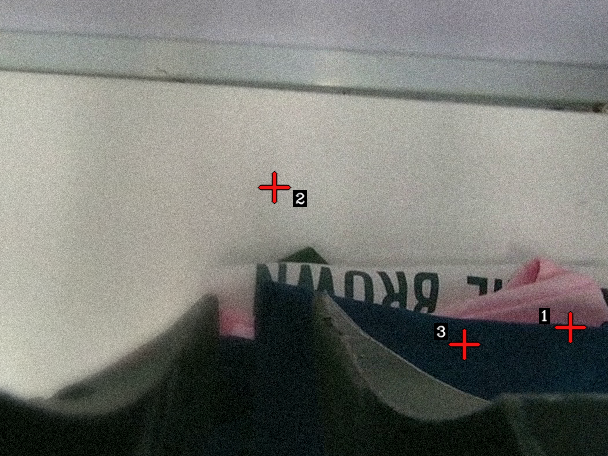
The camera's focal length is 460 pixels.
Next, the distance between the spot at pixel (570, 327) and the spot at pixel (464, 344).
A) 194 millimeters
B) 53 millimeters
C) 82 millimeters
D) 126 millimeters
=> B
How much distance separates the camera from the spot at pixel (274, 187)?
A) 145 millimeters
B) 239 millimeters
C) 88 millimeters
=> B
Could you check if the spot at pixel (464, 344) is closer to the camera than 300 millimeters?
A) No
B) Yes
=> B
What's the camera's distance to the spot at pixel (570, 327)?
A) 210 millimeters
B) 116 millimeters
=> A
